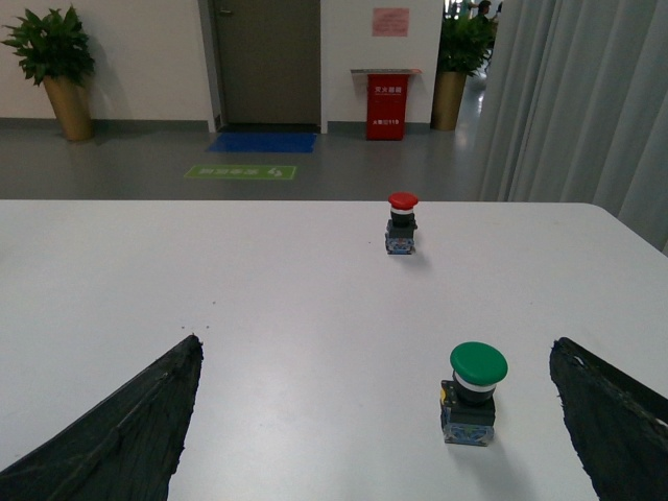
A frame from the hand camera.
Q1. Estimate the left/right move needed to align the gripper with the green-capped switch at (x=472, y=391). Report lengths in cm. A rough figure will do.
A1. right: 8

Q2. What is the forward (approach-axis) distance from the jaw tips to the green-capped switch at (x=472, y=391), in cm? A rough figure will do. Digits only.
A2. 10

